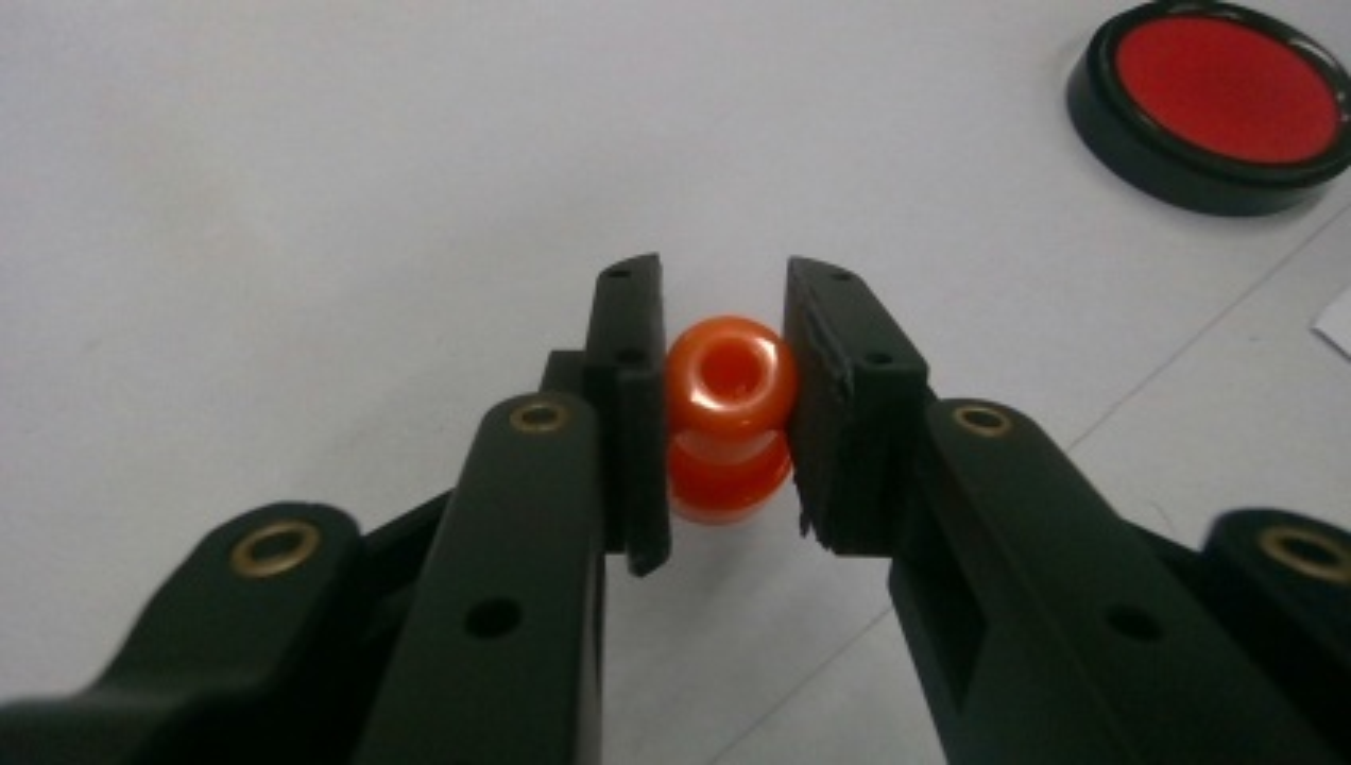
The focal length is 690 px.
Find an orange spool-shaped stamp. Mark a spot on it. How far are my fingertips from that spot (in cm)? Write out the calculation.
Where the fingertips would meet: pixel (706, 352), depth: about 10.8 cm
Orange spool-shaped stamp: pixel (728, 361), depth: about 10.4 cm
Forward = object depth - fingertip depth = 10.4 - 10.8 = -0.4 cm
Right of the fingertips: about 0.3 cm
Down from the fingertips: about 0.1 cm
Total distance = sqrt(forward^2 + right^2 + down^2) = sqrt((-0.4)^2 + 0.3^2 + 0.1^2) = 0.5 cm
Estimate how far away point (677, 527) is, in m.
0.133
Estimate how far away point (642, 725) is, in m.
0.117
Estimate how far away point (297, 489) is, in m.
0.133
